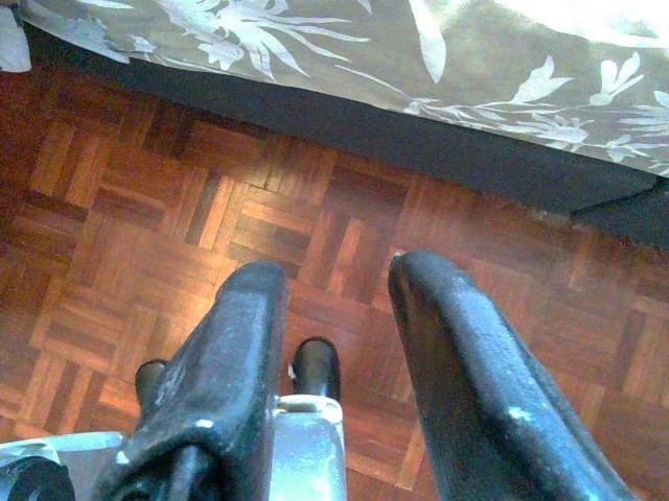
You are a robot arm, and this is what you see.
The image puts the spot at pixel (317,151) at a depth of 696 millimetres.
Of the spot at pixel (640,363) and the spot at pixel (415,305), the one nearer the lens is the spot at pixel (415,305).
The camera is separated from the spot at pixel (18,406) by 698 millimetres.
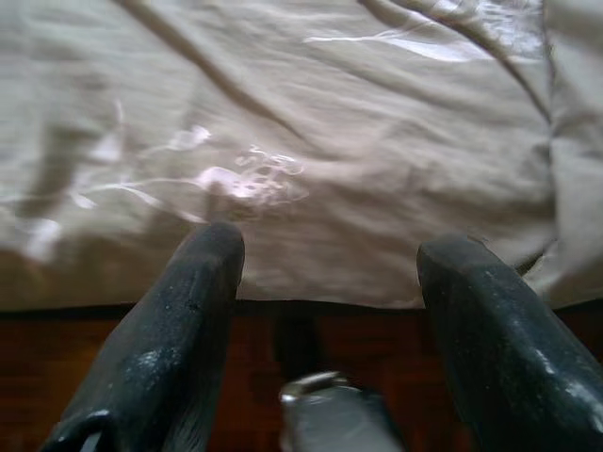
The image puts the spot at pixel (399,363) at a depth of 853 millimetres.
Of the spot at pixel (226,262) and the spot at pixel (95,240), the one nearer the lens is the spot at pixel (226,262).
The camera is separated from the spot at pixel (294,197) by 255 millimetres.
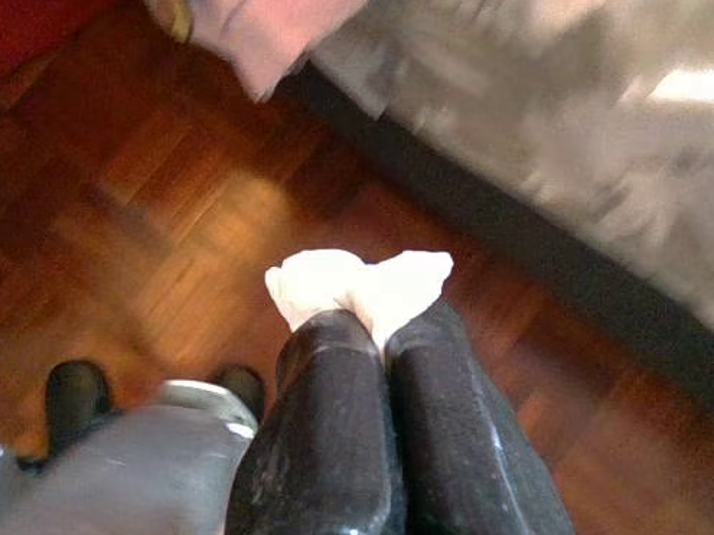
The image puts the spot at pixel (681,172) at a depth of 365 millimetres.
Of the spot at pixel (488,398) and the spot at pixel (253,313), the one nearer the lens is the spot at pixel (488,398).
The camera is separated from the spot at pixel (442,23) by 376 millimetres.
